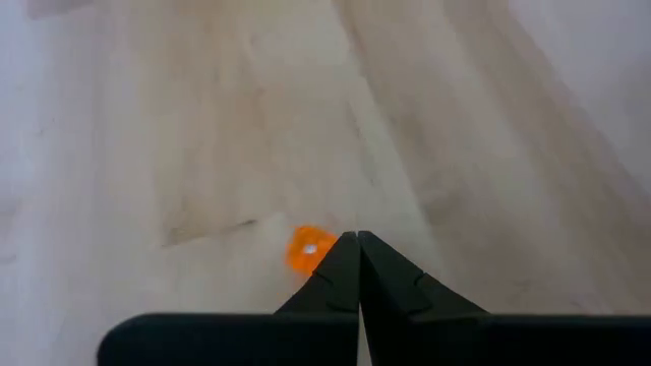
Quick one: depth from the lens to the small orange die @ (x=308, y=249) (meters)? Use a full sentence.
The distance from the camera to the small orange die @ (x=308, y=249) comes out to 0.103 meters.
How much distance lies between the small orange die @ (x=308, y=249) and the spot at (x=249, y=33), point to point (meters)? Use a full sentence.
The distance separating the small orange die @ (x=308, y=249) and the spot at (x=249, y=33) is roughly 0.097 meters.
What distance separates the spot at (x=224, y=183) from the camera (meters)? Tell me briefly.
The spot at (x=224, y=183) is at a depth of 0.119 meters.
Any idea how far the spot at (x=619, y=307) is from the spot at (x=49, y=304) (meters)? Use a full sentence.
The spot at (x=619, y=307) and the spot at (x=49, y=304) are 0.185 meters apart.
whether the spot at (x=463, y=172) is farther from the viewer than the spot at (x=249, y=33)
No
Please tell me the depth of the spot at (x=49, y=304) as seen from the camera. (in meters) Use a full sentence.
Measured from the camera, the spot at (x=49, y=304) is 0.108 meters away.
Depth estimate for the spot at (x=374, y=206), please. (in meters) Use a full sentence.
The distance from the camera to the spot at (x=374, y=206) comes out to 0.115 meters.
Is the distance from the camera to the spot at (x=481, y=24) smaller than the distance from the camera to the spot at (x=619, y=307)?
No
